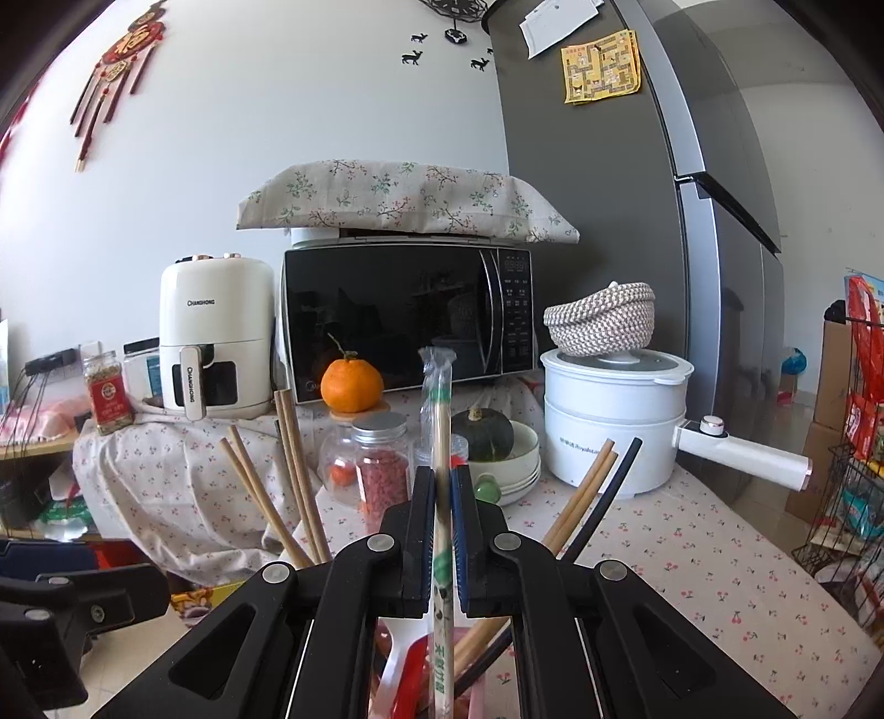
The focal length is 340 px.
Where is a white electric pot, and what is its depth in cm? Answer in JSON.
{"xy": [624, 395], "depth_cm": 36.8}
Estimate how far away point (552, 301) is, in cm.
82.8
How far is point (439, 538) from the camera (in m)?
0.119
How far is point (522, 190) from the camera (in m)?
0.557
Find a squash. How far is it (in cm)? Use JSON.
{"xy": [351, 385], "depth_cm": 41.7}
